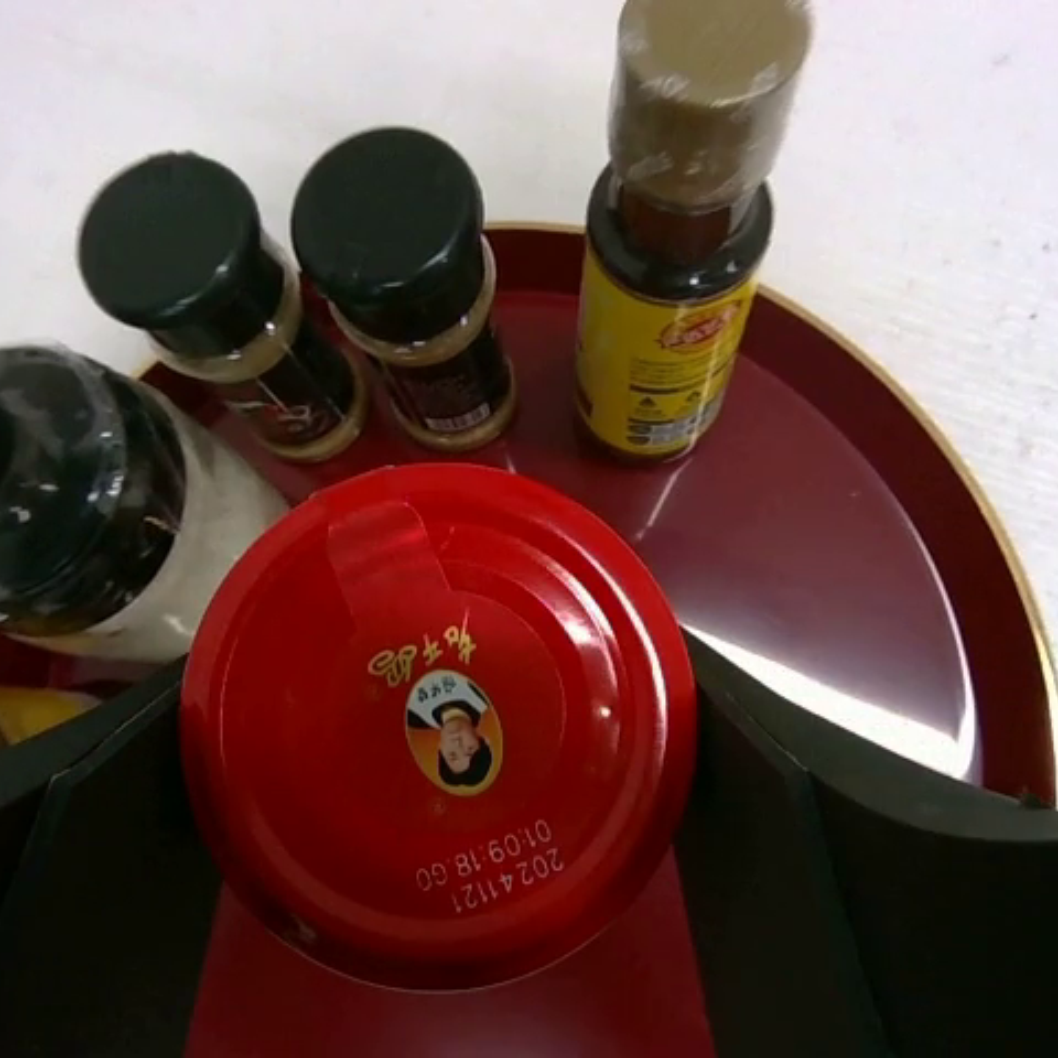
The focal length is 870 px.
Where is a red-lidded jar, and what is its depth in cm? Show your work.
Location: (439, 693)
Opposite edges: (438, 466), (438, 988)
Span in the image = 988 - 466 = 522 px
Physical span ≈ 6.3 cm
Distance from the camera = focal length × physical span / span in the image = 870 × 6.3 / 522 = 10.5 cm
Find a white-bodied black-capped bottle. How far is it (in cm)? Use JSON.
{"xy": [62, 512], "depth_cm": 16.3}
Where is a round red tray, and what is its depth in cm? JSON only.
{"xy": [821, 541], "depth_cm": 25.6}
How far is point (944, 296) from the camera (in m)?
0.271
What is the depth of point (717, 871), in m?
0.065
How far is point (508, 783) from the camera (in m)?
0.105
